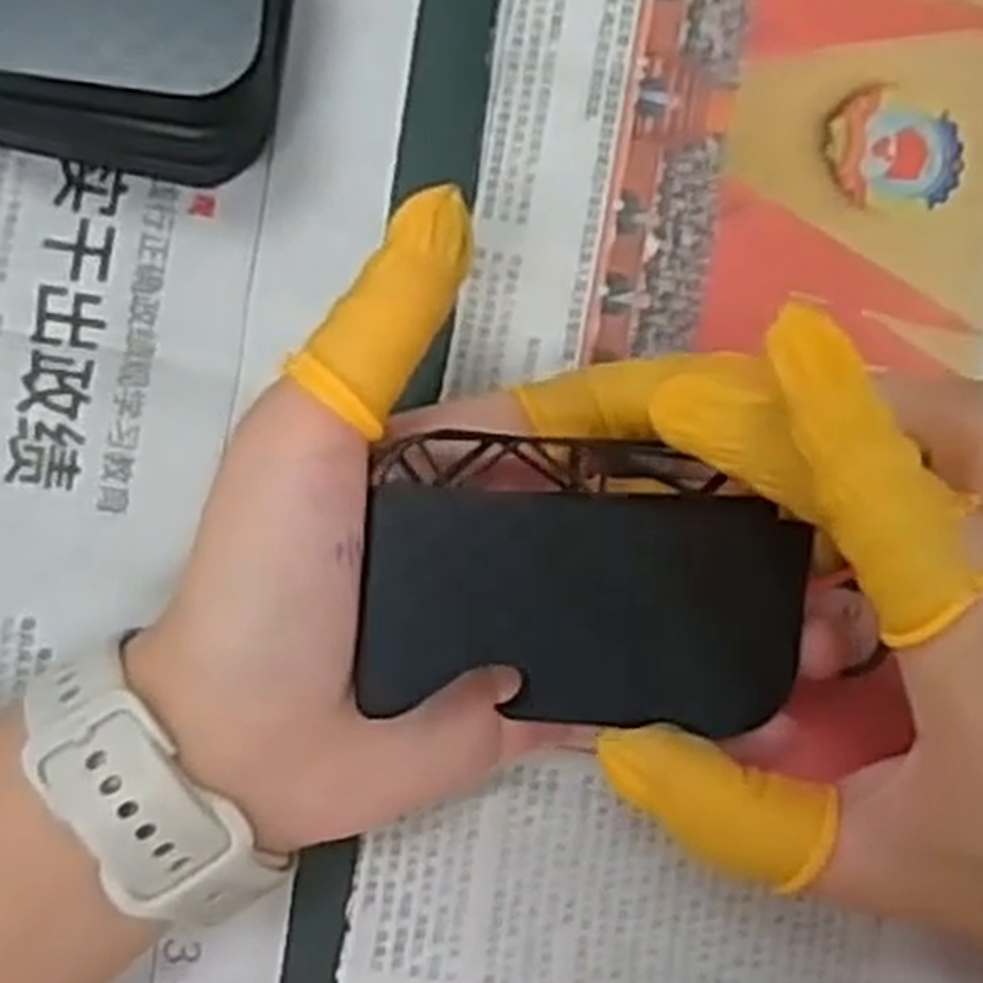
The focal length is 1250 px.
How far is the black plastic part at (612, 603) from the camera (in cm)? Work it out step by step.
Endpoints: (362, 568), (807, 594)
True size ~ 8.7 cm
Apparent size = sqrt((807 - 362)**2 + (594 - 568)**2) = 446 px
Depth = focal length * true size / apparent size = 1250 * 8.7 / 446 = 24.4 cm
